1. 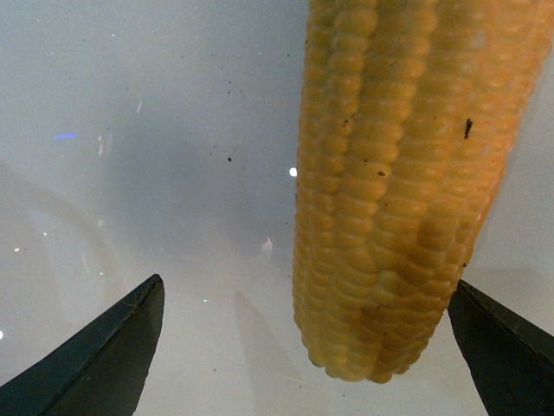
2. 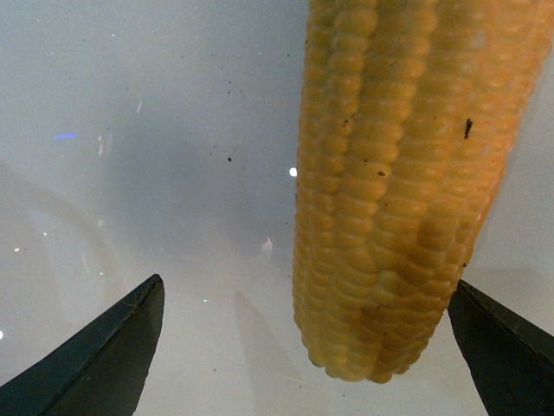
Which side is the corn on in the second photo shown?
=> right
